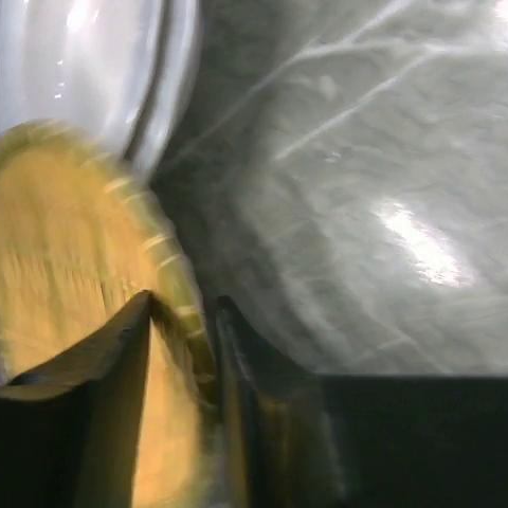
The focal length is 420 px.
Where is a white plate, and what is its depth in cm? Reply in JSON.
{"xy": [182, 32], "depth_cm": 13.2}
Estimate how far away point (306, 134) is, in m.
0.14
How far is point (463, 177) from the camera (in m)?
0.11
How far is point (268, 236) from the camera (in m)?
0.16
